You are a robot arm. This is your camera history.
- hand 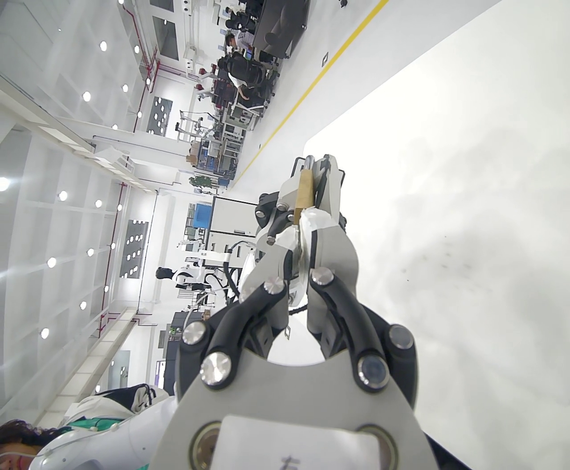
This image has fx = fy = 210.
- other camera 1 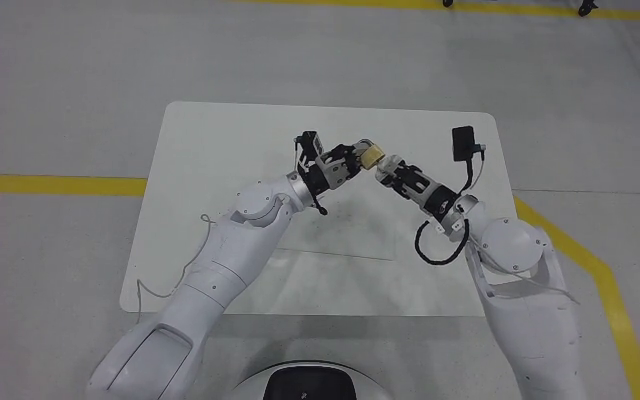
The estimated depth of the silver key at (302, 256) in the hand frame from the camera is 116 mm.
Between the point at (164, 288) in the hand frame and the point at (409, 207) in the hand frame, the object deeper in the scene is the point at (164, 288) in the hand frame.
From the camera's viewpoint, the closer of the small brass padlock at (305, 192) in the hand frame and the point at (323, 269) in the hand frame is the point at (323, 269) in the hand frame.
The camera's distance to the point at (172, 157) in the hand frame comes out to 4854 mm.
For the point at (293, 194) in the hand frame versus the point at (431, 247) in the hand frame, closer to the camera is the point at (293, 194) in the hand frame.
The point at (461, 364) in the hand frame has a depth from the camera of 249 mm.
